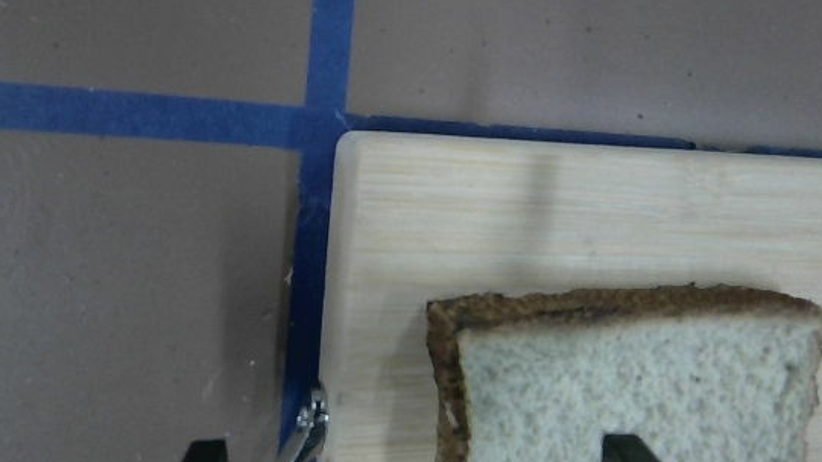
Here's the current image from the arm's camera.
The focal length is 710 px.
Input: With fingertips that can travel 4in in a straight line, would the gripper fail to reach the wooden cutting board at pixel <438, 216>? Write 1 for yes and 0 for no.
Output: 0
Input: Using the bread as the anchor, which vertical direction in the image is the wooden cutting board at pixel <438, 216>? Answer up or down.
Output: up
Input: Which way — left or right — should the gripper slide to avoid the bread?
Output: left
